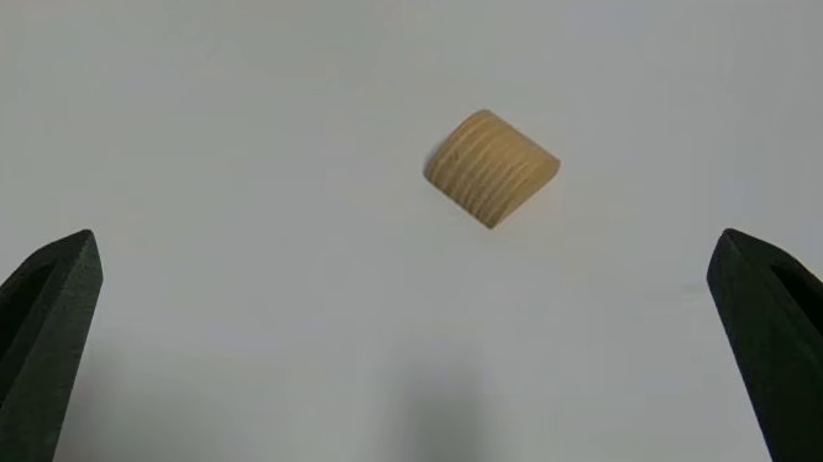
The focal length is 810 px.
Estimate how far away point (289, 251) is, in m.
0.246
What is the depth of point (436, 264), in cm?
25.0
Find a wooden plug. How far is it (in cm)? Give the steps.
Pixel: (489, 168)
Endpoints: (448, 136), (529, 198)
Size in pixels = sqrt((529 - 448)^2 + (198 - 136)^2) = 102 px
Physical size ≈ 3.3 cm
Depth = focal length * physical size / size in pixels = 810 * 3.3 / 102 = 26.2 cm
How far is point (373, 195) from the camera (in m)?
0.263
